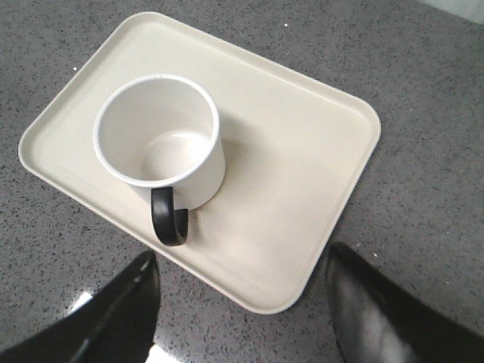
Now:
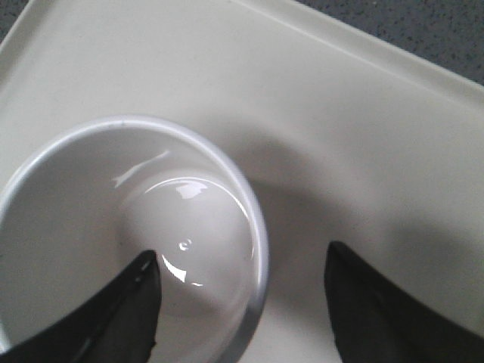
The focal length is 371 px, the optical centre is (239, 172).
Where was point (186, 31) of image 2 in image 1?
[187, 64]
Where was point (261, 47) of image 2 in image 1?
[227, 73]
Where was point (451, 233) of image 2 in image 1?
[322, 161]
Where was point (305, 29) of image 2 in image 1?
[250, 65]
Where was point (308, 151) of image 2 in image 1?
[249, 122]
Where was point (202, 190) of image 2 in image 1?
[191, 141]
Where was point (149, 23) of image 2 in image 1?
[167, 60]
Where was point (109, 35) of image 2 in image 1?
[145, 65]
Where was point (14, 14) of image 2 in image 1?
[91, 54]
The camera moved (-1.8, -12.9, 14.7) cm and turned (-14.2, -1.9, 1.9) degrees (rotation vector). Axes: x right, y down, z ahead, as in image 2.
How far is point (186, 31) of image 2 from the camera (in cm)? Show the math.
Match in image 1: (187, 64)
Lens distortion: small
Corrected for the turn = (187, 64) rotated by (14.2, 1.9, -1.9) degrees = (189, -43)
Disparity in y = -43 - 31 = -74 px
Pixels from centre = -43 - 172 = -215 px
Depth = (focal length * move down - pixels from centre * move ahead) / disparity = (371 * (-12.9) - (-215) * 14.7) / (-74) = (-4785.9 - (-3160.5)) / (-74) = -1625.4 / (-74) = 22.0 cm
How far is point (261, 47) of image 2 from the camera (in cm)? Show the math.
Match in image 1: (227, 73)
Lens distortion: small
Corrected for the turn = (227, 73) rotated by (14.2, 1.9, -1.9) degrees = (233, -34)
Disparity in y = -34 - 47 = -81 px
Pixels from centre = -34 - 172 = -206 px
Depth = (focal length * move down - pixels from centre * move ahead) / disparity = (371 * (-12.9) - (-206) * 14.7) / (-81) = (-4785.9 - (-3028.2)) / (-81) = -1757.7 / (-81) = 21.7 cm
